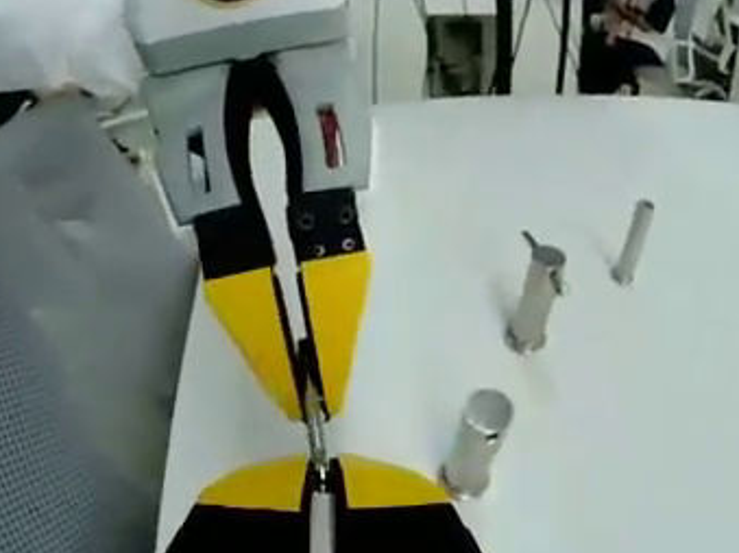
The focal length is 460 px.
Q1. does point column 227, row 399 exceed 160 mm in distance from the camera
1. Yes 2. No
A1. 1. Yes

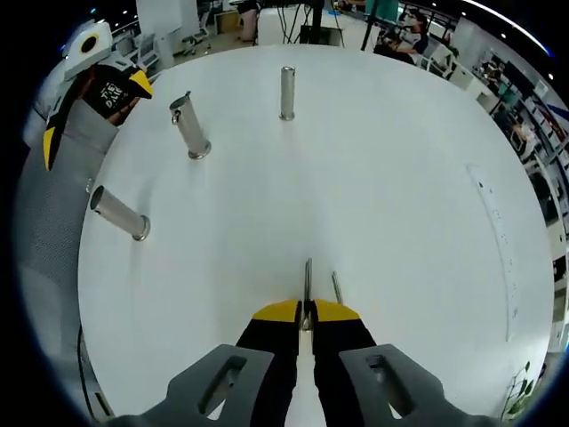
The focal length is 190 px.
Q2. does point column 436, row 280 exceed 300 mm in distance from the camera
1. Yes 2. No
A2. 2. No

